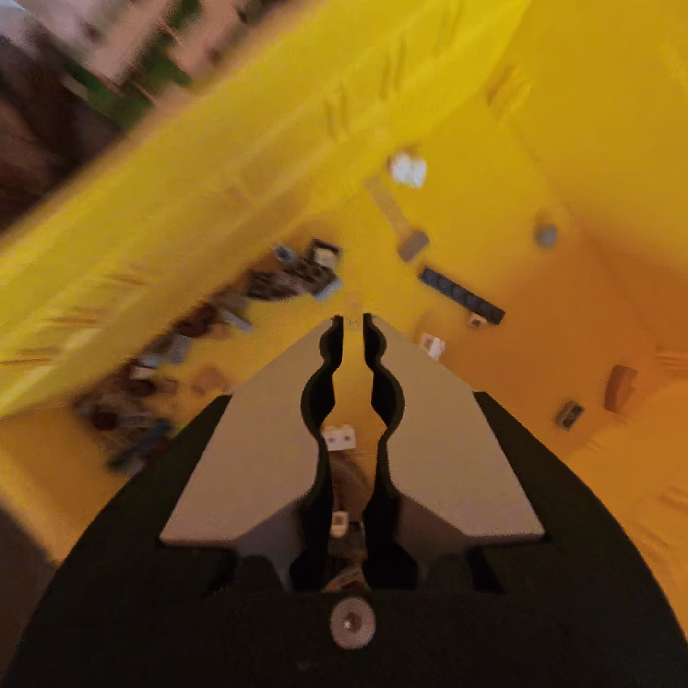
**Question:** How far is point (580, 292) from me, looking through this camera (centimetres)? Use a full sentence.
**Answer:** From the viewpoint of this photo, point (580, 292) is 20.0 cm away.

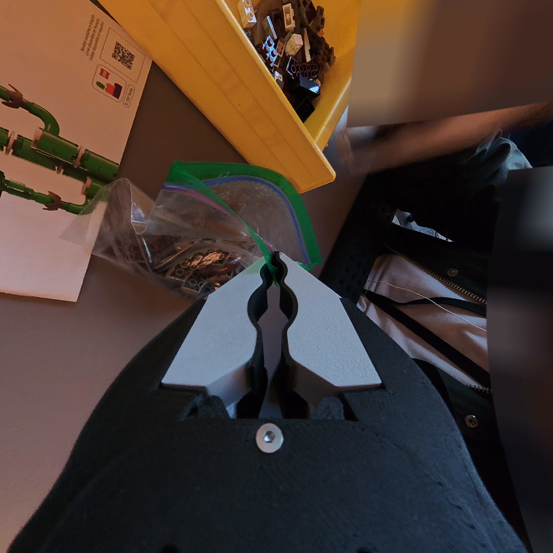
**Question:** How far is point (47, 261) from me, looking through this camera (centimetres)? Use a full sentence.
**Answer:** From the viewpoint of this photo, point (47, 261) is 15.9 cm away.

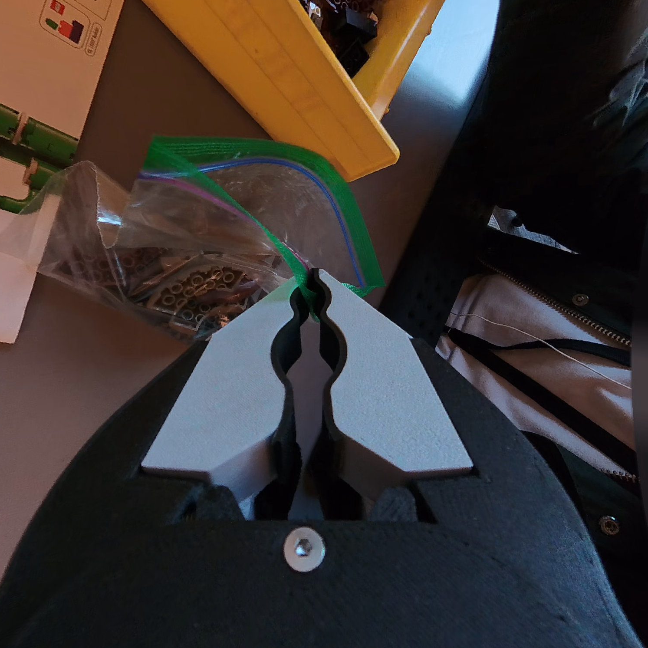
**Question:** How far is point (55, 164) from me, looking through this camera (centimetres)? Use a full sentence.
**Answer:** From the viewpoint of this photo, point (55, 164) is 16.5 cm away.

